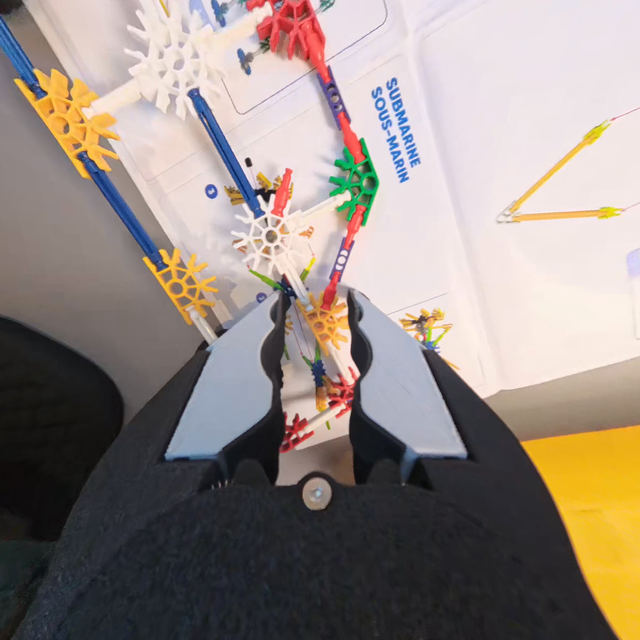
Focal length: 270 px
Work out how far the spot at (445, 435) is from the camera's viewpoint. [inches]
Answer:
2.6
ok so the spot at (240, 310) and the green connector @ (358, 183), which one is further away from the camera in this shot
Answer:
spot at (240, 310)
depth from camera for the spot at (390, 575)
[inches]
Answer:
1.6
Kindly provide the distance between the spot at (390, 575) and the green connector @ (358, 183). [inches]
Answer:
5.3
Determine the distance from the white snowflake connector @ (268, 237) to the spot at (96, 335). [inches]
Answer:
5.5
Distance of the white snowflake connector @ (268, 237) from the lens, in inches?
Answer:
5.3
